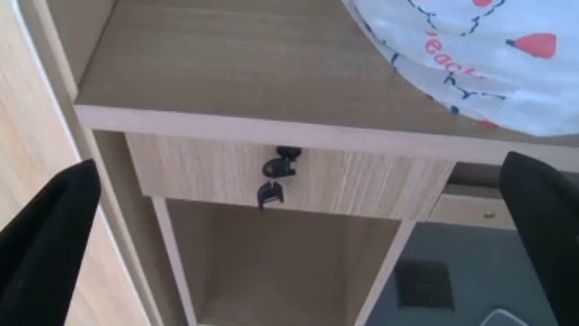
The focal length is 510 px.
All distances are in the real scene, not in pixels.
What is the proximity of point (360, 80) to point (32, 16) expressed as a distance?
0.840ft

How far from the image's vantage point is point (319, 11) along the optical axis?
0.502 m

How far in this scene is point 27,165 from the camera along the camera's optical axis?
46.7cm

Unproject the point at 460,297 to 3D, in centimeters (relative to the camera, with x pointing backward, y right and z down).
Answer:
(-111.1, 36.3, 28.8)

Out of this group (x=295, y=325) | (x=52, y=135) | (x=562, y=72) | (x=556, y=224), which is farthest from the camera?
(x=295, y=325)

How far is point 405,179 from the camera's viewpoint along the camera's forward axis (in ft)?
1.587

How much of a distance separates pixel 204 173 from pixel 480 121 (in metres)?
0.242

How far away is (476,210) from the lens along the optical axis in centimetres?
52.4

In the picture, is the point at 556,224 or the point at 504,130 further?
the point at 504,130

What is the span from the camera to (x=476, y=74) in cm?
39.0

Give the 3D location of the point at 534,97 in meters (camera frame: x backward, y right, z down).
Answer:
(-0.379, 0.170, -0.044)

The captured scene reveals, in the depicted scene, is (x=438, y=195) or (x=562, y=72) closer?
(x=562, y=72)

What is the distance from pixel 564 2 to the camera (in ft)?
1.079

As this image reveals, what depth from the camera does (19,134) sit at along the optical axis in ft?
1.424

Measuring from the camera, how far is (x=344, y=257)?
98.9cm

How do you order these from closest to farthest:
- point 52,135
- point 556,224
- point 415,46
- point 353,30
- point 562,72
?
point 556,224
point 562,72
point 415,46
point 52,135
point 353,30

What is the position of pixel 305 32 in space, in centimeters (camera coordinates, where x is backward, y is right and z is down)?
(-48.1, 1.4, -11.6)

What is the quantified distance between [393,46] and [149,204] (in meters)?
0.362

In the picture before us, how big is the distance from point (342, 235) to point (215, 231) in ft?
0.813

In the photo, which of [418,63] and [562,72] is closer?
[562,72]

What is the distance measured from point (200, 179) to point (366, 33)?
0.203 m

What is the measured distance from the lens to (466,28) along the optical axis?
361 millimetres

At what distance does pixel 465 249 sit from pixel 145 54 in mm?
940
